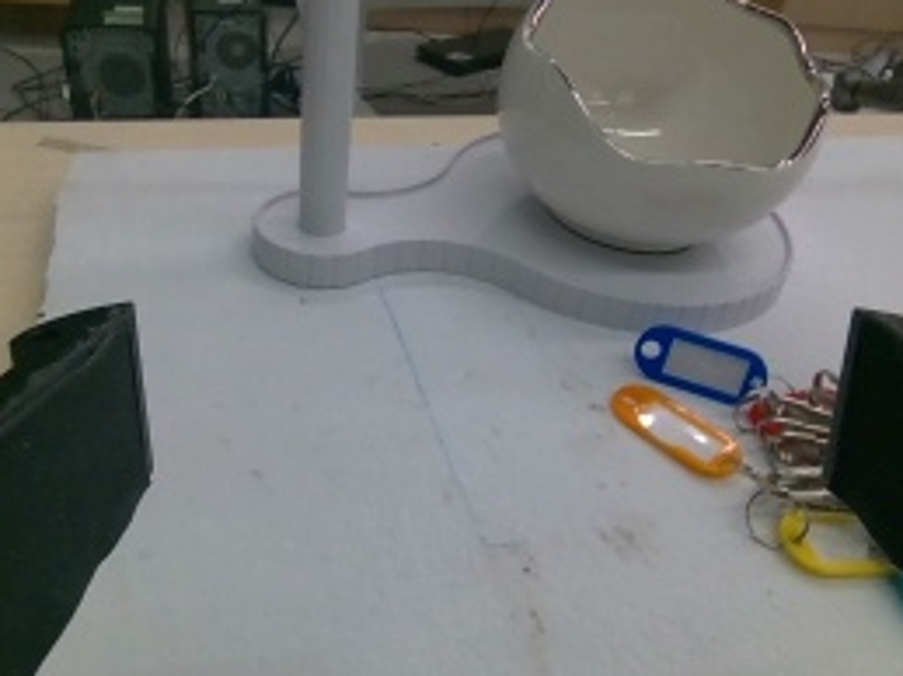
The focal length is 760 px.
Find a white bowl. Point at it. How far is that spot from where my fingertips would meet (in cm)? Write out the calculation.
Where the fingertips would meet: pixel (476, 349), depth ≈ 11.4 cm
White bowl: pixel (660, 85), depth ≈ 37.0 cm
Forward = object depth - fingertip depth = 37.0 - 11.4 = 25.6 cm
Right of the fingertips ≈ 11.2 cm
Down from the fingertips ≈ -11.3 cm
Total distance = sqrt(forward^2 + right^2 + down^2) = sqrt(25.6^2 + 11.2^2 + (-11.3)^2) = 30.1 cm
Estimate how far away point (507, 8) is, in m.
2.43
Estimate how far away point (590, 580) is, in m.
0.21
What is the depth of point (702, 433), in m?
0.26
